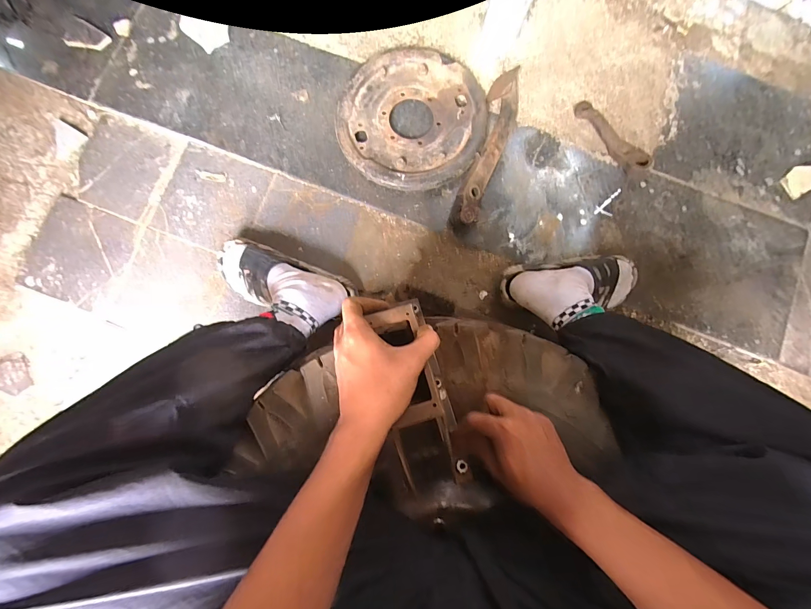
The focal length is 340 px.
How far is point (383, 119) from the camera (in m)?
0.66
